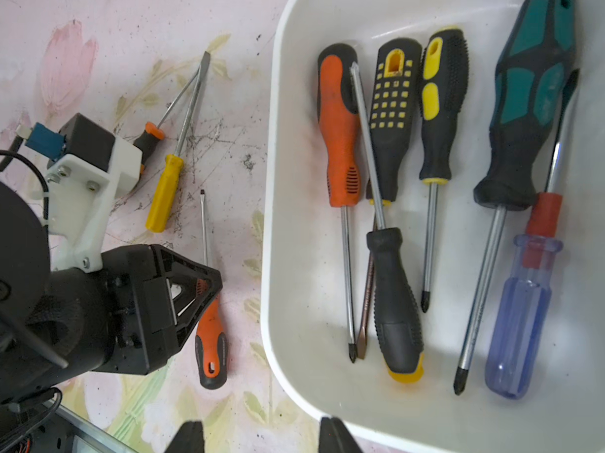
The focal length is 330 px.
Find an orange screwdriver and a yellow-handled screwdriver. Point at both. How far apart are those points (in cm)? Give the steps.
Orange screwdriver: pixel (338, 123), depth ≈ 21.6 cm
Yellow-handled screwdriver: pixel (164, 195), depth ≈ 30.4 cm
Offset across the image ≈ 14.1 cm
Depth offset = 30.4 - 21.6 = 8.8 cm
Straight-line distance = √(offset across the image² + depth offset²) = √(14.1² + 8.8²) = 16.6 cm
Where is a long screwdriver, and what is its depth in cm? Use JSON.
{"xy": [536, 59], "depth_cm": 16.6}
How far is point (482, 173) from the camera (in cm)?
19.9
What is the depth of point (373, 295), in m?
0.225
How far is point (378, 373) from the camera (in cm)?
21.3
